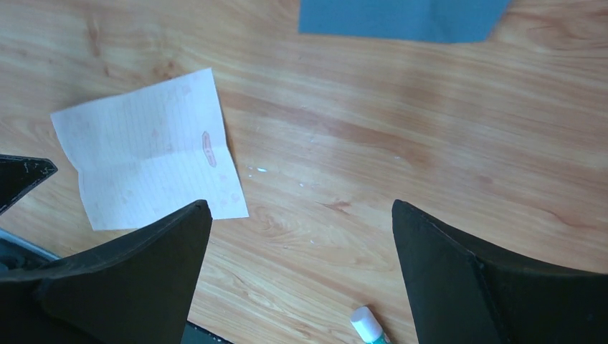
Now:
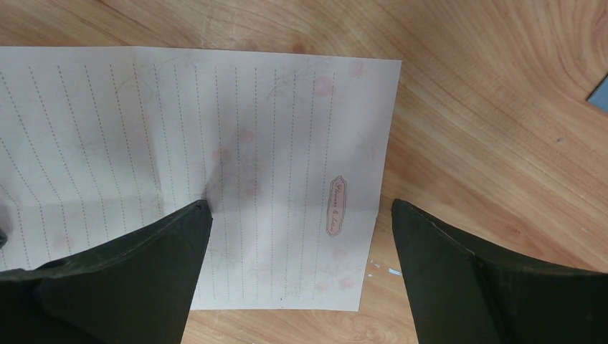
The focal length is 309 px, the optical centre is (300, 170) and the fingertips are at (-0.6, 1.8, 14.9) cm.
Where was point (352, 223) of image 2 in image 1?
[219, 155]
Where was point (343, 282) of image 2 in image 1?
[233, 196]
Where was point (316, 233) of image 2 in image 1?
[206, 167]
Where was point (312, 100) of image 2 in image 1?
[184, 97]
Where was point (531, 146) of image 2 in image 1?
[287, 67]
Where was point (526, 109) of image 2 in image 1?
[272, 49]
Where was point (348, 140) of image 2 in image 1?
[202, 110]
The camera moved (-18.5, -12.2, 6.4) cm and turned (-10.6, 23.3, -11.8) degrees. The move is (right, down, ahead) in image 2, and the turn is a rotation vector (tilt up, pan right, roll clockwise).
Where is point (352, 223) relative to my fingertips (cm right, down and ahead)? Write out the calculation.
Match in image 1: (219, 155)
Lens distortion: small
Without the rotation = (219, 155) rotated by (10.6, -23.3, 11.8) degrees = (66, 49)
Shift in x = 66 − 352 = -286 px
Pixels from centre = 66 − 300 = -234 px
Depth = (focal length × move right − pixels from centre × move ahead) ÷ shift = (309 × (-18.5) − (-234) × 6.4) ÷ (-286) = (-5716.5 − (-1497.6)) ÷ (-286) = -4218.9 ÷ (-286) = 14.8 cm
Right of the camera = (x − centre x) × depth ÷ focal length = (352 − 300) × 14.8 ÷ 309 = 2.5 cm
Down from the camera = (y − centre y) × depth ÷ focal length = (223 − 170) × 14.8 ÷ 309 = 2.5 cm
Offset = (right, down, depth) − fingertips = (2.5, 2.5, 14.8) − (-0.6, 1.8, 14.9) = (3.1, 0.7, -0.1) cm
Would closing now pinch that exact spot? maybe
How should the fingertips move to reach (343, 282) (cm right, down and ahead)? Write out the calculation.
Match in image 1: (233, 196)
Lens distortion: small
Without the rotation = (233, 196) rotated by (10.6, -23.3, 11.8) degrees = (80, 105)
Shift in x = 80 − 343 = -263 px
Pixels from centre = 80 − 300 = -220 px
Depth = (focal length × move right − pixels from centre × move ahead) ÷ shift = (309 × (-18.5) − (-220) × 6.4) ÷ (-263) = (-5716.5 − (-1408)) ÷ (-263) = -4308.5 ÷ (-263) = 16.4 cm
Right of the camera = (x − centre x) × depth ÷ focal length = (343 − 300) × 16.4 ÷ 309 = 2.3 cm
Down from the camera = (y − centre y) × depth ÷ focal length = (282 − 170) × 16.4 ÷ 309 = 5.9 cm
Offset = (right, down, depth) − fingertips = (2.3, 5.9, 16.4) − (-0.6, 1.8, 14.9) = (2.9, 4.1, 1.5) cm
Would closing now pinch that exact spot? no
